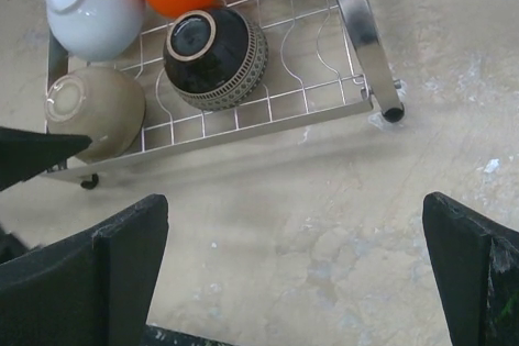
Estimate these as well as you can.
gripper opening for the black bowl at pixel (216, 51): 103 millimeters
depth of the pale tan bowl at pixel (96, 101): 441 millimeters
farther one between the black bowl at pixel (216, 51) and the white bowl at pixel (96, 8): The white bowl
